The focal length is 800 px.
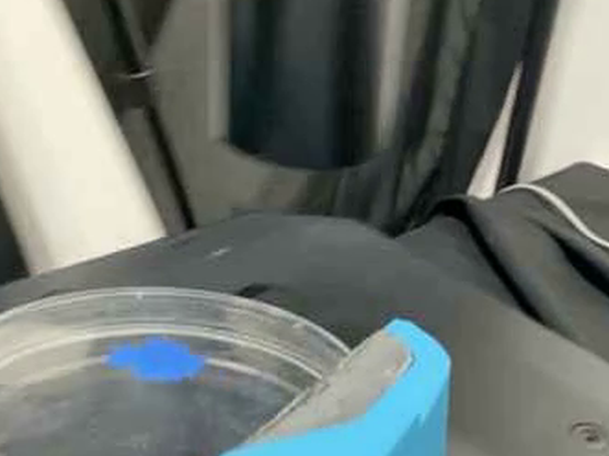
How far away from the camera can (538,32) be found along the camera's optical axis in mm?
963

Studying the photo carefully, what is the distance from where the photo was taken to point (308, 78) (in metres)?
0.191

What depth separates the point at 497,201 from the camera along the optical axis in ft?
2.677

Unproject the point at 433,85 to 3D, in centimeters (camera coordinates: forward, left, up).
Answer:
(107.5, -17.3, 19.2)

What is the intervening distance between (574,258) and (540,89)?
0.349 meters

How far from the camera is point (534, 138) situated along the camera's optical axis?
40.46 inches

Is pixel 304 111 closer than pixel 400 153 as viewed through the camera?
Yes

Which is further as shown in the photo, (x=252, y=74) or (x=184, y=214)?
(x=184, y=214)

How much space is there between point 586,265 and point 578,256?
0.013 metres

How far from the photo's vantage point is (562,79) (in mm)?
981

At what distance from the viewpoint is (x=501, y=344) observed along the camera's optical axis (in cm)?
27.4

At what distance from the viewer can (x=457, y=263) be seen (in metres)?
0.728

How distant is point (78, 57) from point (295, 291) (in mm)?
142

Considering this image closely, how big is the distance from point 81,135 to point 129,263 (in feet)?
0.215

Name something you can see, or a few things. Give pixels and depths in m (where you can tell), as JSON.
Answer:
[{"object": "clear petri dish", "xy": [85, 412]}, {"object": "black microscope stage", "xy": [516, 387], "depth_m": 0.255}]

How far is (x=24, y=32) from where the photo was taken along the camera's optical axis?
335 millimetres

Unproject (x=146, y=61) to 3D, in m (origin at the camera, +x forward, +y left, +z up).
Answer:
(0.618, 0.114, 0.122)

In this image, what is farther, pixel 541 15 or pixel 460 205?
pixel 541 15
